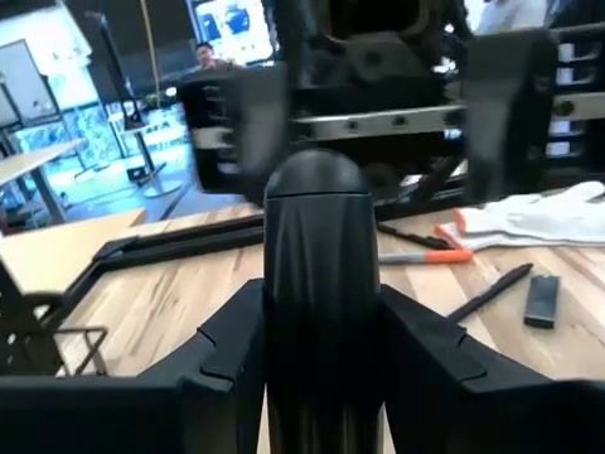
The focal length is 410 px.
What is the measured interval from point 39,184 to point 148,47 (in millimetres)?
1575

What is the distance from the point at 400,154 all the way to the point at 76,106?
4429mm

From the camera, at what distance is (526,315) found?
35.6cm

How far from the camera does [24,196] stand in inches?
143.59

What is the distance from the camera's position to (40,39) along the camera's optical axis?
142.31 inches

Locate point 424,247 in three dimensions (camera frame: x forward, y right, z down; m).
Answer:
(0.505, 0.147, 0.025)

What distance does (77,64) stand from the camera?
3.759 m

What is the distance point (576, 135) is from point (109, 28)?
14.033 ft

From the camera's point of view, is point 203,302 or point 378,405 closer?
point 378,405

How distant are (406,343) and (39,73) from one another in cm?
451.3

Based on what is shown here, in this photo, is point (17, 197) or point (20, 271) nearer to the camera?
point (20, 271)

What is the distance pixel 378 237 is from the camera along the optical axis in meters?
0.554

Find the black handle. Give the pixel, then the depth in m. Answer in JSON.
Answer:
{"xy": [315, 270], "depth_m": 0.090}

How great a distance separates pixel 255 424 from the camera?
78 mm

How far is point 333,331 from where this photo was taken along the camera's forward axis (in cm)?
8.9

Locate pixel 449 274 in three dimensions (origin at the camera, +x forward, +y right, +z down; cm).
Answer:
(44.9, 15.8, 5.1)

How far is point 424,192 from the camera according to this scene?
0.576 metres

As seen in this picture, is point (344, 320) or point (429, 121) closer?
point (344, 320)
